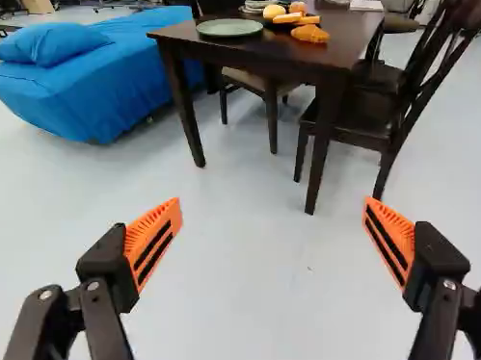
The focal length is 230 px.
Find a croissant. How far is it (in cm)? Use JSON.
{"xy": [310, 33], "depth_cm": 76.0}
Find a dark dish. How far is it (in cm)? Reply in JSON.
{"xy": [279, 27], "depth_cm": 92.0}
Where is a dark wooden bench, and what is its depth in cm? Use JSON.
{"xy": [251, 53], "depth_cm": 70.6}
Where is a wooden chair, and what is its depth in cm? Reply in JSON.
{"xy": [363, 123], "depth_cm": 97.5}
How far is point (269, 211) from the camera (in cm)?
111.3
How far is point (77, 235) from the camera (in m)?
1.01
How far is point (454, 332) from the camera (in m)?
0.09
